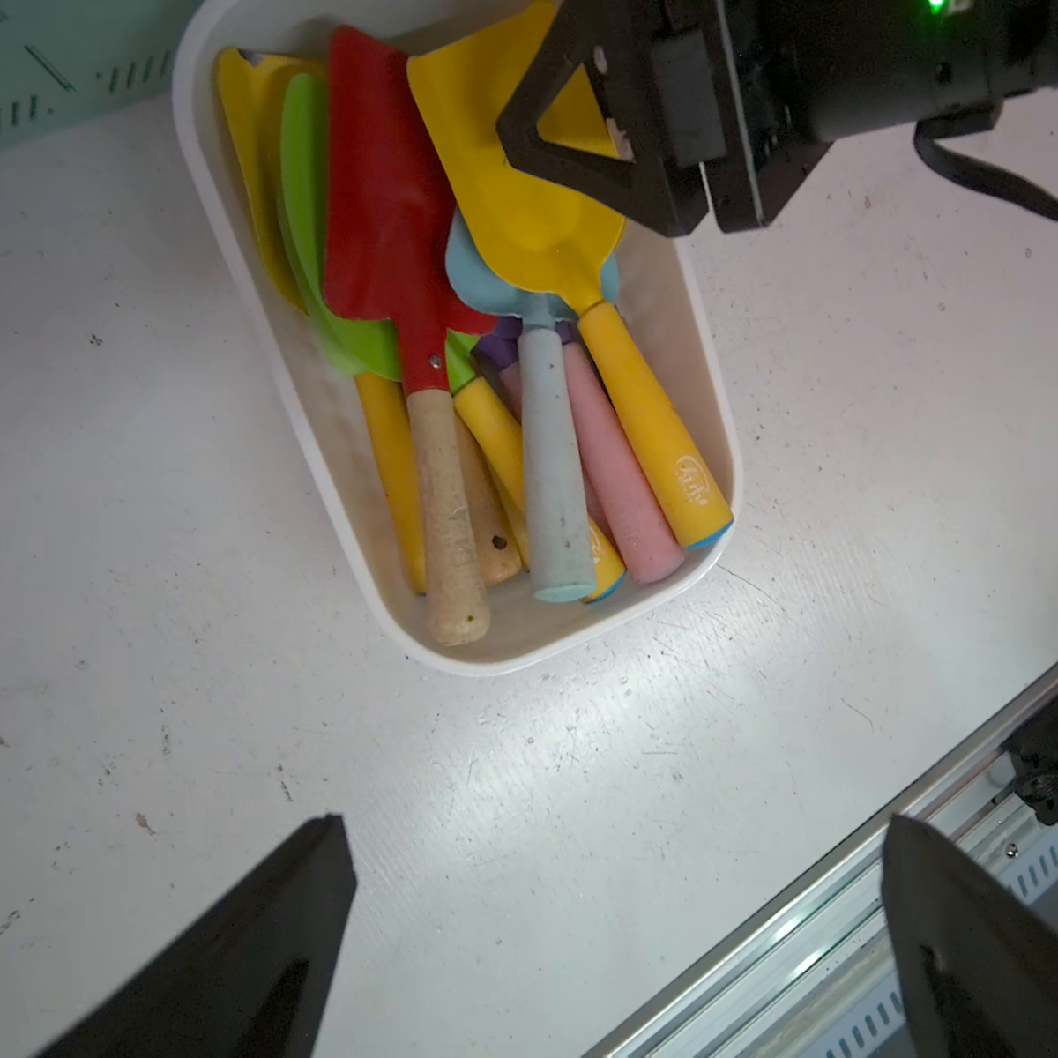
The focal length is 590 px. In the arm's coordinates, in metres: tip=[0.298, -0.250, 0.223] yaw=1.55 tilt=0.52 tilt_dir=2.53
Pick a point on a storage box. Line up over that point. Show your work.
Storage box: pixel (534, 629)
Spot straight below the gripper: (498, 636)
Offset right in the picture: about 0.015 m
Offset up in the picture: about 0.001 m
Picture right, in the arm's axes = (cos(yaw), sin(yaw)) = (cos(1.55), sin(1.55)) = (0.021, 1.000)
Picture up, in the arm's axes = (-sin(yaw), cos(yaw)) = (-1.000, 0.021)
Move = offset right * picture right + offset up * picture up = 0.015 * (0.021, 1.000) + 0.001 * (-1.000, 0.021) = (-0.001, 0.015) m
New position = tip + move = (0.298, -0.250) + (-0.001, 0.015) = (0.297, -0.235) m
Distance to move = sqrt((-0.001)^2 + 0.015^2) = 0.015 m
Already lined up (within 0.02 m)? 0.015 < 0.02, so yes
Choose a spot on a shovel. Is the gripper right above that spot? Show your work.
Shovel: pixel (388, 192)
Spot straight below the gripper: (498, 636)
Offset right in the picture: about -0.038 m
Offset up in the picture: about 0.157 m
Picture right, in the arm's axes = (cos(yaw), sin(yaw)) = (cos(1.55), sin(1.55)) = (0.021, 1.000)
Picture up, in the arm's axes = (-sin(yaw), cos(yaw)) = (-1.000, 0.021)
Move = offset right * picture right + offset up * picture up = -0.038 * (0.021, 1.000) + 0.157 * (-1.000, 0.021) = (-0.158, -0.035) m
New position = tip + move = (0.298, -0.250) + (-0.158, -0.035) = (0.140, -0.285) m
Distance to move = sqrt((-0.158)^2 + (-0.035)^2) = 0.162 m
Lined up (within 0.02 m)? 0.162 >= 0.02, so no
